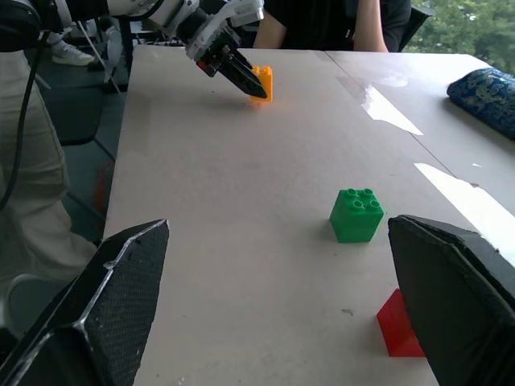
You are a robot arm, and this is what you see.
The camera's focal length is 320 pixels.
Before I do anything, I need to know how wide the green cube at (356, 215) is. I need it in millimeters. 44 millimeters.
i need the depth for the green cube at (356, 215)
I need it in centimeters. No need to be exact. 24 centimeters.
